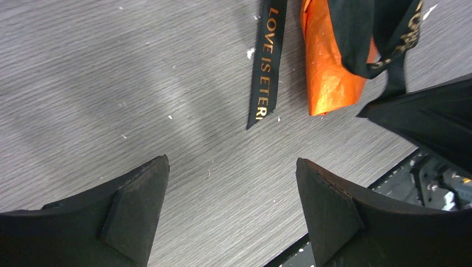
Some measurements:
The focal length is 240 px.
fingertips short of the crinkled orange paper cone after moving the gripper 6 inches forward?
No.
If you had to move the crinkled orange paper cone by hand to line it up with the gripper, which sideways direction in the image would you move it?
Left.
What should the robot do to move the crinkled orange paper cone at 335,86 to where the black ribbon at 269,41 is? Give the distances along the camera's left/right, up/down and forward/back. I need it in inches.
Left 1.9 inches / up 1.6 inches / forward 0.6 inches.
